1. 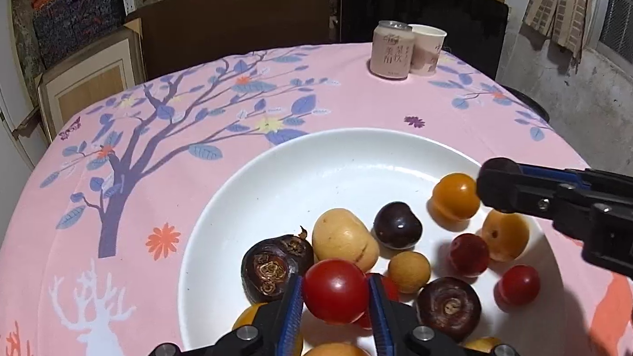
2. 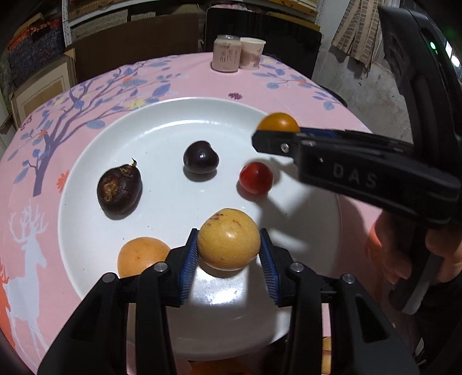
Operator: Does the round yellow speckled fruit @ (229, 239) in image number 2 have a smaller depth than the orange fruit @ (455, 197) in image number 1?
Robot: yes
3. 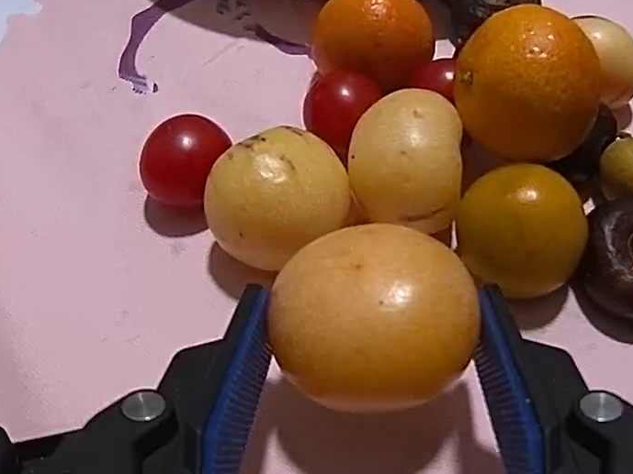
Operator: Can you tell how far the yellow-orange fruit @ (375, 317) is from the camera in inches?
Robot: 4.0 in
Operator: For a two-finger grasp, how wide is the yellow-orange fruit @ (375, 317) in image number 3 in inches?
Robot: 1.7 in
